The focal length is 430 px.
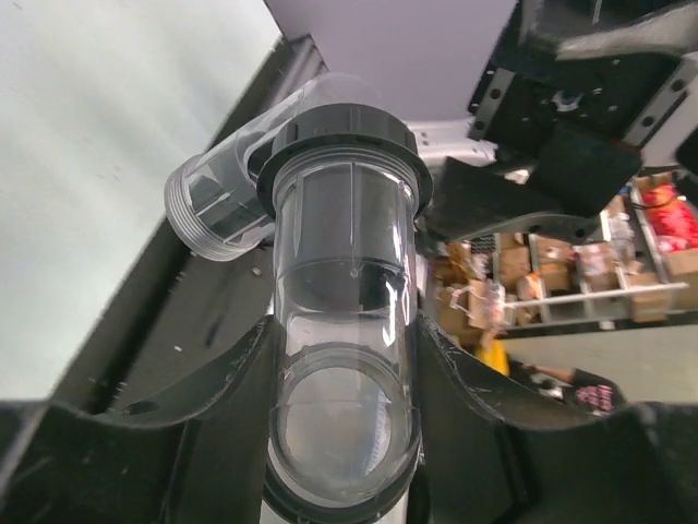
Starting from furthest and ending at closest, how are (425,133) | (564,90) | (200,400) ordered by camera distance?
(425,133), (564,90), (200,400)

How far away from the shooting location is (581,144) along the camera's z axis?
0.233m

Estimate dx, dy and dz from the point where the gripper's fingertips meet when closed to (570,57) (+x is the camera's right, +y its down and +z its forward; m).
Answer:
(0.108, -0.118, 0.053)

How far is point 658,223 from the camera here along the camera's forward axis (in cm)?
372.9

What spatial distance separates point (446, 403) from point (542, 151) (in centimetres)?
20.1

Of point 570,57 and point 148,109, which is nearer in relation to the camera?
point 570,57

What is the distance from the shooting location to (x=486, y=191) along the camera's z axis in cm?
21.7

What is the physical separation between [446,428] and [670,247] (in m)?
4.501

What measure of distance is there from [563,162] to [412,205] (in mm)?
132

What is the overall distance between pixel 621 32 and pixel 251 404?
0.224m

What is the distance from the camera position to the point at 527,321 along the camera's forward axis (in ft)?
13.263

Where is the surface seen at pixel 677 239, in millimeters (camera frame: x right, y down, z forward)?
(2837, -234, 3629)

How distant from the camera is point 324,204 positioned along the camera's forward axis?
14.0 cm

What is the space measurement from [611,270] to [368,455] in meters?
4.383

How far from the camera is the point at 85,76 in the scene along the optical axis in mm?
334

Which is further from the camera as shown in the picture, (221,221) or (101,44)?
(101,44)

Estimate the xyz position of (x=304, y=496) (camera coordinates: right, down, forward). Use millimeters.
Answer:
(-12, 60, 110)

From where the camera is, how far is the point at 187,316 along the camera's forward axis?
14.97 inches

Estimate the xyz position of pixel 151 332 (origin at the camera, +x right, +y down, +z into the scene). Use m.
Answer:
(-0.163, 0.054, 0.348)

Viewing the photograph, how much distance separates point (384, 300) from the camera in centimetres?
12.8

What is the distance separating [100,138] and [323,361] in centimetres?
31.8

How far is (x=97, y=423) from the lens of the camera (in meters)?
0.041

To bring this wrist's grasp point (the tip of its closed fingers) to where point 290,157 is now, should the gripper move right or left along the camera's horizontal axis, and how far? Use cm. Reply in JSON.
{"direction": "left", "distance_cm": 1.9}

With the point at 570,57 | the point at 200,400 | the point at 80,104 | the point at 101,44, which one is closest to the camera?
the point at 200,400

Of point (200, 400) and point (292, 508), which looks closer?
point (200, 400)

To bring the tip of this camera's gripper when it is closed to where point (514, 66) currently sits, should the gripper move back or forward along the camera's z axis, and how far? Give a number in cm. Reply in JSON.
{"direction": "forward", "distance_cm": 7.4}

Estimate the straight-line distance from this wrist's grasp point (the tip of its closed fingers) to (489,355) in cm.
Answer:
386.1
